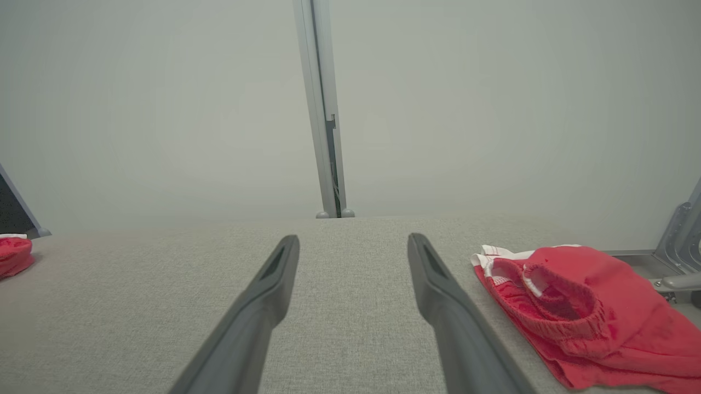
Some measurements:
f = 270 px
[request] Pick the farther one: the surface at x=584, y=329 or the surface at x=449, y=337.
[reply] surface at x=584, y=329
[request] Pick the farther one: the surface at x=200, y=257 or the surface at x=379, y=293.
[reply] surface at x=200, y=257
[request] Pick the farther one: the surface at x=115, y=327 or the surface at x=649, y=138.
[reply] surface at x=649, y=138
